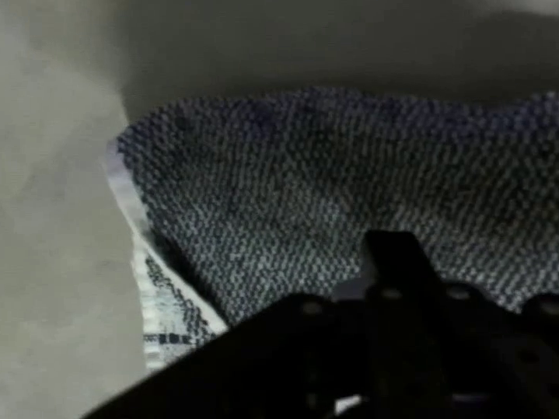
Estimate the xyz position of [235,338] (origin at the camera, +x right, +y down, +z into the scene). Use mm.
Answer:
(-8, 25, 110)

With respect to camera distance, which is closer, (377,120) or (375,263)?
(375,263)

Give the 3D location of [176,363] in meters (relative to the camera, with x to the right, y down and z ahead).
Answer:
(-0.018, 0.028, 0.103)

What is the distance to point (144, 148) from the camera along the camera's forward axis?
207mm

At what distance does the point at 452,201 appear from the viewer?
17.9 cm

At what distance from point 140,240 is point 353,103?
101 millimetres

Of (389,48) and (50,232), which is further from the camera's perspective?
(50,232)

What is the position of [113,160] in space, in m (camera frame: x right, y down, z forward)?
(-0.061, -0.018, 0.210)

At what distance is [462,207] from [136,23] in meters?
0.149

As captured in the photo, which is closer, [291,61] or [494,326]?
[494,326]

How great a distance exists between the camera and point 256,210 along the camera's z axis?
20.7 centimetres

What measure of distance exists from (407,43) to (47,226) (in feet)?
0.627

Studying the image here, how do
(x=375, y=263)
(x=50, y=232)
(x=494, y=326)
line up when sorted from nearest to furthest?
1. (x=494, y=326)
2. (x=375, y=263)
3. (x=50, y=232)

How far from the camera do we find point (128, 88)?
244 millimetres

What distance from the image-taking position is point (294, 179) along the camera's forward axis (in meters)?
0.197

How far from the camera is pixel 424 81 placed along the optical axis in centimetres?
20.8

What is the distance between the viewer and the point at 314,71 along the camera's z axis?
0.219m

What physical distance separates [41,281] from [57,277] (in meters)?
0.011

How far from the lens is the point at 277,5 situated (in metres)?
0.214

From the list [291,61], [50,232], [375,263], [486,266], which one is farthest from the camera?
[50,232]

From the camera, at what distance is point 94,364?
12.01 inches

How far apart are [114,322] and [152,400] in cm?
21.0

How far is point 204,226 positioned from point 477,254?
0.098 metres
